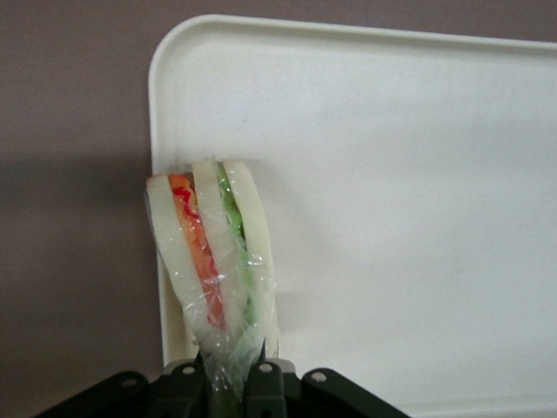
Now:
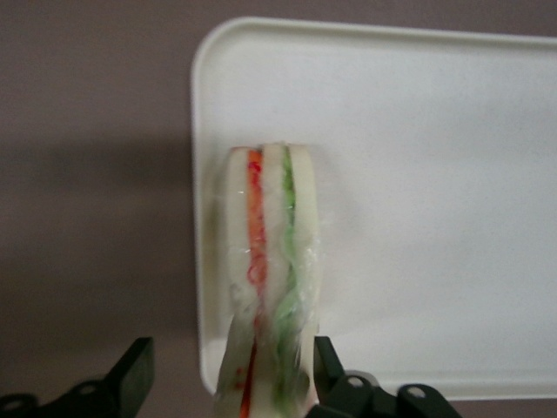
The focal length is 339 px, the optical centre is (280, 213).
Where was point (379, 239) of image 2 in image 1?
[363, 260]
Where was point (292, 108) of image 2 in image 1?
[264, 117]
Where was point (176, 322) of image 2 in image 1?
[137, 360]
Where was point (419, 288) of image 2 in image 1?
[409, 312]
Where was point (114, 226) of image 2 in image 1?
[61, 253]
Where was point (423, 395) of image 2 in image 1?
on the gripper
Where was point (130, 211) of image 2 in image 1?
[80, 235]
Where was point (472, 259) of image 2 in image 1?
[463, 278]
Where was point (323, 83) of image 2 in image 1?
[298, 89]
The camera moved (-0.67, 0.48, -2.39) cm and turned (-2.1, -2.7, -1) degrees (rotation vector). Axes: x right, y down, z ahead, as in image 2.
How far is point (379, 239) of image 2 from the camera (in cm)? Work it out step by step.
Match in image 1: (363, 260)
Lens distortion: small
With the camera's turn undone = (363, 260) rotated by (2.1, 2.7, 1) degrees = (379, 249)
Disparity in y = 249 - 239 = 10 px
Pixels from centre = 249 - 213 = 36 px
Depth = (focal length * move down - pixels from centre * move ahead) / disparity = (339 * 0.48 - 36 * (-2.39)) / 10 = (162.72 - (-86.04)) / 10 = 248.76 / 10 = 24.9 cm
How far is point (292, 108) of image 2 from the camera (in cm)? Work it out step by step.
Match in image 1: (264, 117)
Lens distortion: small
With the camera's turn undone = (264, 117) rotated by (2.1, 2.7, 1) degrees = (282, 103)
Disparity in x = 282 - 292 = -10 px
Pixels from centre = 282 - 280 = 2 px
Depth = (focal length * move right - pixels from centre * move ahead) / disparity = (339 * (-0.67) - 2 * (-2.39)) / (-10) = (-227.13 - (-4.78)) / (-10) = -222.35 / (-10) = 22.2 cm
